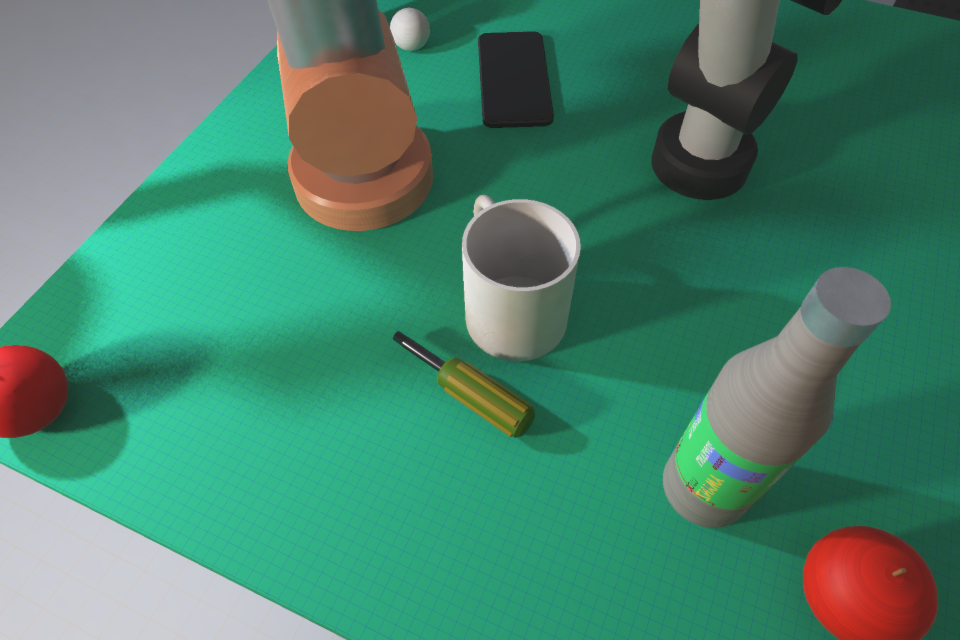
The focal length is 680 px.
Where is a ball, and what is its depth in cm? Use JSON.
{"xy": [410, 29], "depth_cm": 71.8}
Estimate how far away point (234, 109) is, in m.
0.702
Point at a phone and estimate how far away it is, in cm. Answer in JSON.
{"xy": [514, 80], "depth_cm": 71.0}
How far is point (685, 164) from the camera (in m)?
0.604
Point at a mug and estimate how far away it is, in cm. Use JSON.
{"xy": [518, 260], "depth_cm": 55.8}
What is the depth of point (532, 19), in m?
0.781
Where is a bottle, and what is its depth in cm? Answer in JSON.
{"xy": [772, 402], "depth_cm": 33.5}
